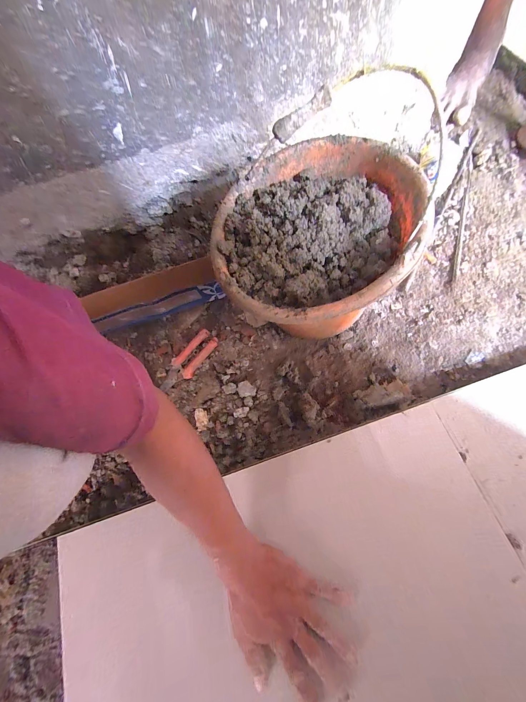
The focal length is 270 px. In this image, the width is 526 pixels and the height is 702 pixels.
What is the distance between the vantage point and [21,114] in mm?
376

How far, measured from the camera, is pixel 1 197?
0.463 meters

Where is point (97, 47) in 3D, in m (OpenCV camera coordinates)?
(-0.212, -0.389, 0.342)

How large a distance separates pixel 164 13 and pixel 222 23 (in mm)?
74

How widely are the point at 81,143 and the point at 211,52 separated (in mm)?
239

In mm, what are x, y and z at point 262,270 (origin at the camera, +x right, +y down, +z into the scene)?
(0, -100, 331)

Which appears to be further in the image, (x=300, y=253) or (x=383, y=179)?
(x=383, y=179)

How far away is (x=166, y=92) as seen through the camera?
396mm

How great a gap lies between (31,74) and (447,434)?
29.24 inches

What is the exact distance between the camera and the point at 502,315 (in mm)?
477

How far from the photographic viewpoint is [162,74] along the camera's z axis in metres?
0.378

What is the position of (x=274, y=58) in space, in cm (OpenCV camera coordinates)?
(1.8, -44.5, 40.7)

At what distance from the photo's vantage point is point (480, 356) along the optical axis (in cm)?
45.4

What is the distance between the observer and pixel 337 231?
337mm

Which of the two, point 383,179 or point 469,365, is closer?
point 383,179

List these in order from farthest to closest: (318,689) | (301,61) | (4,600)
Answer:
(4,600) > (301,61) > (318,689)

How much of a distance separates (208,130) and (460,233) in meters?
0.520

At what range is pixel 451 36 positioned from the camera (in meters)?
0.462

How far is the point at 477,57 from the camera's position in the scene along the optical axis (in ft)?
2.107

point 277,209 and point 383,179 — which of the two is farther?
point 383,179

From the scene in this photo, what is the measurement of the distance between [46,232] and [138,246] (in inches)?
6.54

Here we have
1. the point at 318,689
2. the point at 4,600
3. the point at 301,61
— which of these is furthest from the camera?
the point at 4,600

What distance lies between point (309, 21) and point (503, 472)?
69.5 centimetres
